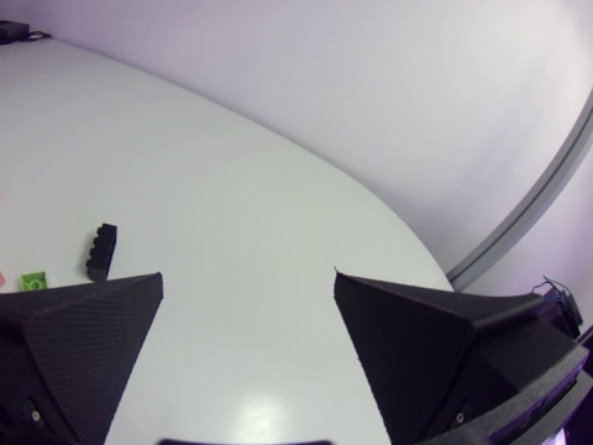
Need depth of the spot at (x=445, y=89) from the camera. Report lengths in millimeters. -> roughly 604 mm
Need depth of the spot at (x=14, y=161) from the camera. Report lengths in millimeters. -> roughly 255 mm
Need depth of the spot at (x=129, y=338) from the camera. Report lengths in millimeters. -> roughly 70 mm
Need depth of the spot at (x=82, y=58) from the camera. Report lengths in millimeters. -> roughly 542 mm
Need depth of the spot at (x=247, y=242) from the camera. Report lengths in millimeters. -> roughly 410 mm
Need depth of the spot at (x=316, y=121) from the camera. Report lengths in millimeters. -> roughly 714 mm
